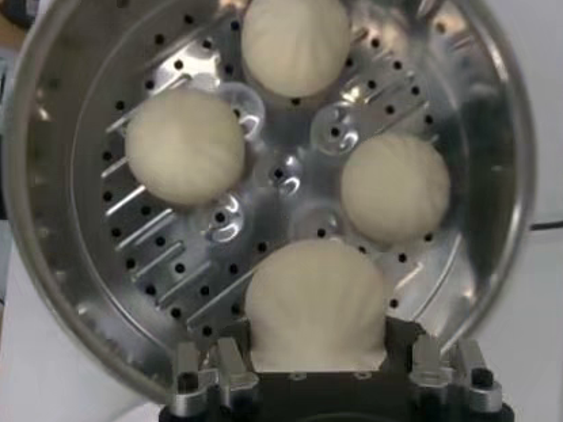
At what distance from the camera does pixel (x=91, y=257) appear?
Pixel (x=91, y=257) is at a depth of 12.0 inches.
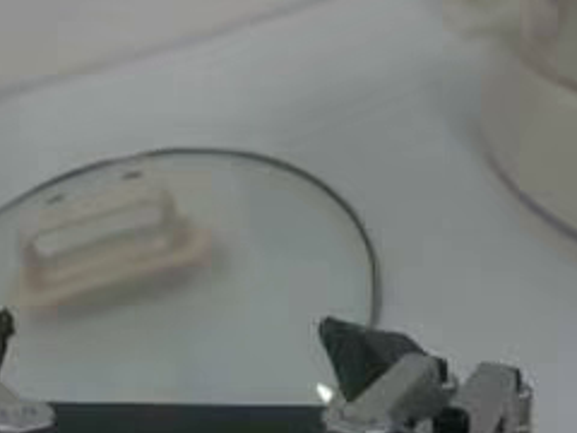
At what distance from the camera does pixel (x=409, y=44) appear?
Pixel (x=409, y=44) is at a depth of 24.5 inches.
